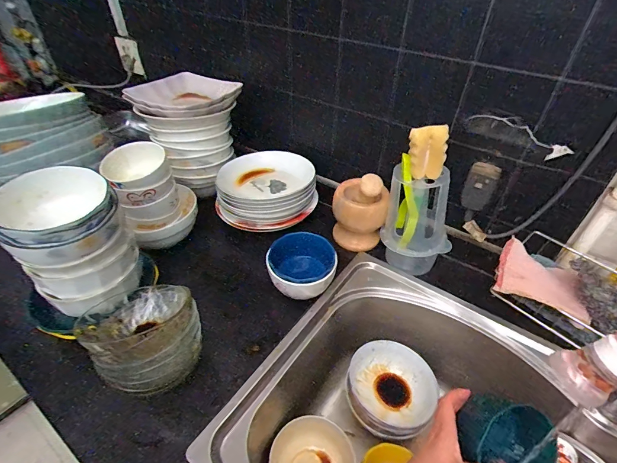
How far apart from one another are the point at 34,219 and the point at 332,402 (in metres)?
0.55

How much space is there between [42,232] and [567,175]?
2.182ft

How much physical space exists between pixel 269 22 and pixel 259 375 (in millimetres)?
577

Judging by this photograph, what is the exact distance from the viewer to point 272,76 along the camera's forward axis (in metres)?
0.68

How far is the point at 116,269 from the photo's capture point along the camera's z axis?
45.9 cm

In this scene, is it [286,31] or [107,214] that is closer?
[107,214]

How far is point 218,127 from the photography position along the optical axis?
0.70 meters

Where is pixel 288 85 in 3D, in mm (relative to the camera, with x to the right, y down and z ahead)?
(-40, -294, 684)

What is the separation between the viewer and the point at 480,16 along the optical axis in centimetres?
45.2

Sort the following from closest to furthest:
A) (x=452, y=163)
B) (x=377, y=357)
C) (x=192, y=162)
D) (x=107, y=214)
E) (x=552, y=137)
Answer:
(x=107, y=214)
(x=552, y=137)
(x=452, y=163)
(x=377, y=357)
(x=192, y=162)

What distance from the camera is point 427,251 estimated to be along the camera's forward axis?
0.58m

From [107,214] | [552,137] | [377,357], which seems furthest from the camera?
[377,357]

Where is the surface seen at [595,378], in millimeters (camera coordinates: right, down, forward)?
(203, 104, 240)

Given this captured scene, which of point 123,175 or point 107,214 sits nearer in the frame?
point 107,214

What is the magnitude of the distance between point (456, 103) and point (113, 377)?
0.59 m

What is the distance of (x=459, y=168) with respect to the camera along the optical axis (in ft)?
1.84

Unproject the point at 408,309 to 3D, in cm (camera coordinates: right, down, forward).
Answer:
(17.8, 13.9, 60.4)

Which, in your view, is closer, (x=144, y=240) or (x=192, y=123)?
(x=144, y=240)

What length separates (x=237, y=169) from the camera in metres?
0.72

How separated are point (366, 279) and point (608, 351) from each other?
0.40m

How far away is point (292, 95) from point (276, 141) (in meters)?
0.11

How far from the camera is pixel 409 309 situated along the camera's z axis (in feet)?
1.99

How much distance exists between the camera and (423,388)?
59.7 cm
